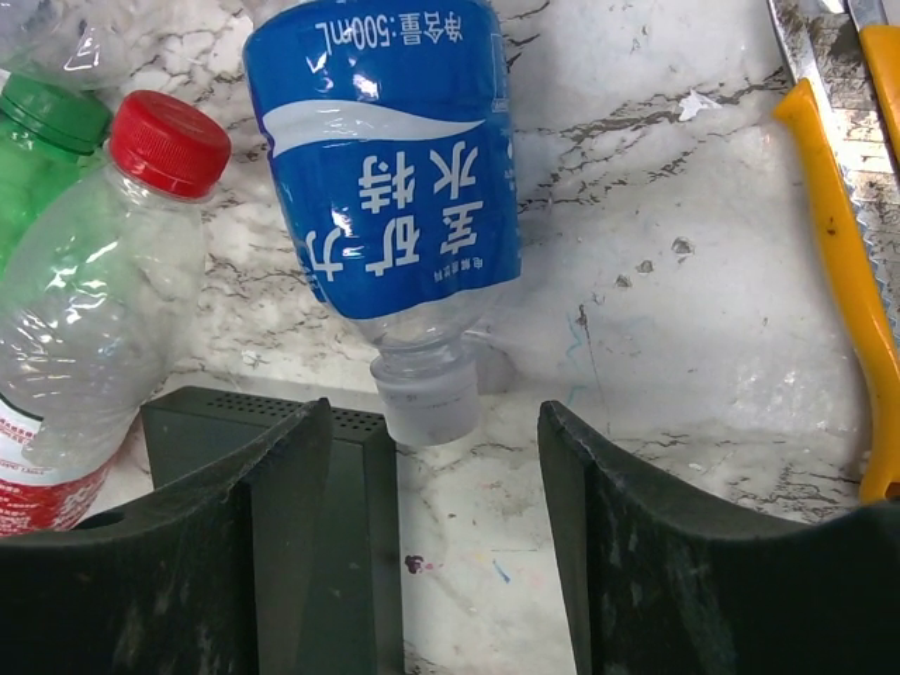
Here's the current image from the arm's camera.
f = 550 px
Should the yellow knife seen at (844, 281) go left or right if it is to be horizontally centred in this photo?
Answer:
Left
Is the blue-labelled bottle seen at (387, 169) down or up from the yellow knife seen at (844, 281) as it appears in the image?
Answer:
Up
Which horizontal direction does the blue-labelled bottle seen at (387, 169) take toward the yellow knife seen at (844, 281) in this image, right or left?
Answer:
Right
Would going 40mm forward leave the gripper's fingertips short of the blue-labelled bottle seen at (387, 169)?
Answer:
No
